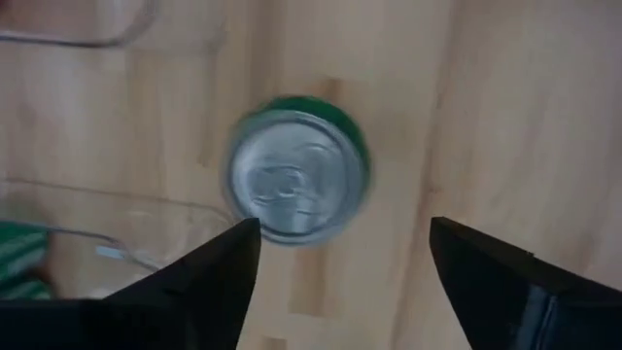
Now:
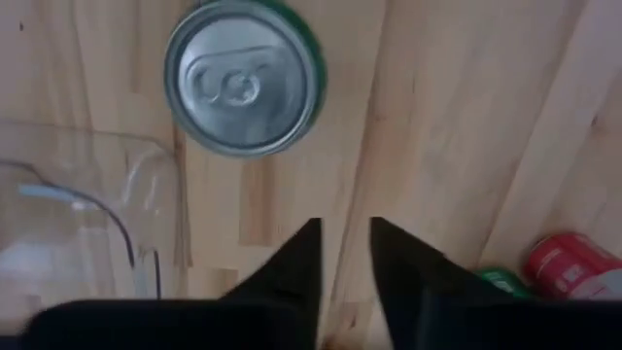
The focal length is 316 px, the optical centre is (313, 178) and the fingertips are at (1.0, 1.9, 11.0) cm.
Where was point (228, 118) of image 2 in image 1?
[279, 211]
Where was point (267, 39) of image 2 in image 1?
[316, 140]
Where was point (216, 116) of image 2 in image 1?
[267, 210]
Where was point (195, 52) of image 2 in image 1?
[250, 156]
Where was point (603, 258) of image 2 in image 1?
out of view
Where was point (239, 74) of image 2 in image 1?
[289, 173]
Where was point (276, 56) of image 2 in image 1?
[323, 155]
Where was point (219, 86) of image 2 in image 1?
[270, 184]
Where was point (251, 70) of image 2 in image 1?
[300, 168]
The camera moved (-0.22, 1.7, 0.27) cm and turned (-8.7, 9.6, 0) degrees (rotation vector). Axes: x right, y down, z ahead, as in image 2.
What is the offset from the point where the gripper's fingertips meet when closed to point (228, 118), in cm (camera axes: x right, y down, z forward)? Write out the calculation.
Same point in image 1: (279, 211)
Lens distortion: small
Without the rotation = (279, 211) rotated by (8.7, -9.6, 0) degrees = (224, 163)
Disparity in y = 163 − 118 = 45 px
Pixels from centre = 163 − 178 = -15 px
Depth = (focal length × move down − pixels from centre × move ahead) ÷ disparity = (316 × 1.7 − (-15) × 0.27) ÷ 45 = (537.2 − (-4.05)) ÷ 45 = 541.25 ÷ 45 = 12.0 cm
Right of the camera = (x − centre x) × depth ÷ focal length = (228 − 313) × 12.0 ÷ 316 = -3.2 cm
Down from the camera = (y − centre y) × depth ÷ focal length = (118 − 178) × 12.0 ÷ 316 = -2.3 cm
From the fingertips = (right, down, depth) − fingertips = (-3.2, -2.3, 12.0) − (1.0, 1.9, 11.0) = (-4.2, -4.2, 1.0) cm
Between the fingers? no
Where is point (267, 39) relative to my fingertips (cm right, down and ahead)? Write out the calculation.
Same point in image 1: (316, 140)
Lens distortion: small
Without the rotation = (316, 140) rotated by (8.7, -9.6, 0) degrees = (262, 89)
Disparity in y = 89 − 39 = 50 px
Pixels from centre = 89 − 178 = -89 px
Depth = (focal length × move down − pixels from centre × move ahead) ÷ disparity = (316 × 1.7 − (-89) × 0.27) ÷ 50 = (537.2 − (-24.03)) ÷ 50 = 561.23 ÷ 50 = 11.2 cm
Right of the camera = (x − centre x) × depth ÷ focal length = (267 − 313) × 11.2 ÷ 316 = -1.6 cm
Down from the camera = (y − centre y) × depth ÷ focal length = (39 − 178) × 11.2 ÷ 316 = -4.9 cm
From the fingertips = (right, down, depth) − fingertips = (-1.6, -4.9, 11.2) − (1.0, 1.9, 11.0) = (-2.6, -6.8, 0.2) cm
Between the fingers? no
